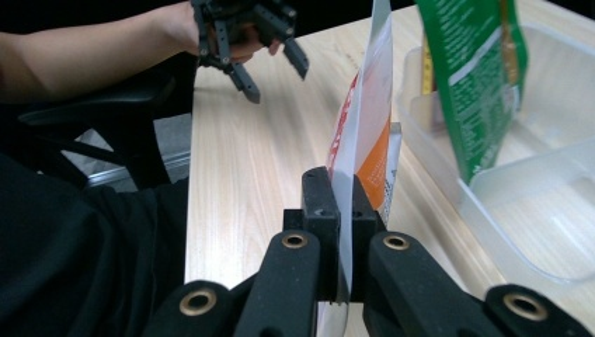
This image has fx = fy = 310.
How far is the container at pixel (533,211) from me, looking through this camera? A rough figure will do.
Somewhere near 0.27 m.
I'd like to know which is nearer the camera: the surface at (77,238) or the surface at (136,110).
The surface at (77,238) is closest.
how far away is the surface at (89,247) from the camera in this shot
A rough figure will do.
Around 0.30 m.
